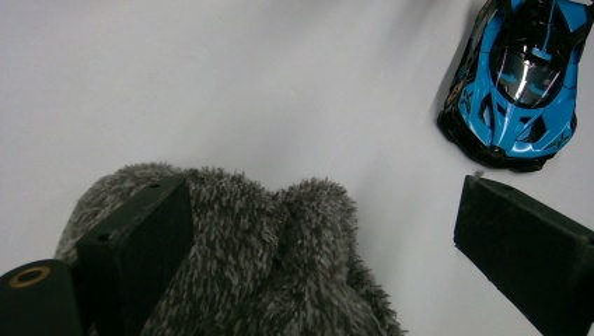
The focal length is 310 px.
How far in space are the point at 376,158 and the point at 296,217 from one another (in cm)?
7.9

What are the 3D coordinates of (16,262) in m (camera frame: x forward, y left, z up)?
(0.141, 0.131, -0.044)

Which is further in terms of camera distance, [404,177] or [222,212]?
[404,177]

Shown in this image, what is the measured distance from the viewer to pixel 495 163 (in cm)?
17.6

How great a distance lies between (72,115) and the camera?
0.567ft

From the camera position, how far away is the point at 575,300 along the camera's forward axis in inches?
2.36

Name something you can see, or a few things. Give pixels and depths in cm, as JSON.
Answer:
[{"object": "grey furry cloth", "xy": [252, 258], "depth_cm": 11.7}]

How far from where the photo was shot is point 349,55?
0.208 m

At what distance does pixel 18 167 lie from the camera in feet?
0.521

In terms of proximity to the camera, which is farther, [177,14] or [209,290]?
[177,14]

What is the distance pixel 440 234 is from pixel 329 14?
168 millimetres

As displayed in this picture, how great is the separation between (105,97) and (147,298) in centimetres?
15.4

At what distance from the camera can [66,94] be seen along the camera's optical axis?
0.583 ft

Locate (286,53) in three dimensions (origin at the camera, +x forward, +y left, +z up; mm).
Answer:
(203, 7, 77)

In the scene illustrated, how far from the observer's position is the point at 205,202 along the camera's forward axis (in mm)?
118

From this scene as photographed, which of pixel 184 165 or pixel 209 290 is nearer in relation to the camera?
pixel 209 290

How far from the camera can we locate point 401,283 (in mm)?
152

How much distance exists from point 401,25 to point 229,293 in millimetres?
214
